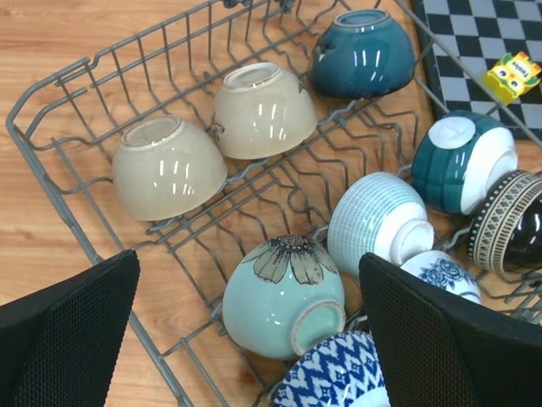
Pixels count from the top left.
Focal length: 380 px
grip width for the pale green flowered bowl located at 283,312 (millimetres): 110
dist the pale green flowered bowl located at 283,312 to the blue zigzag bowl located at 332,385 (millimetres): 65
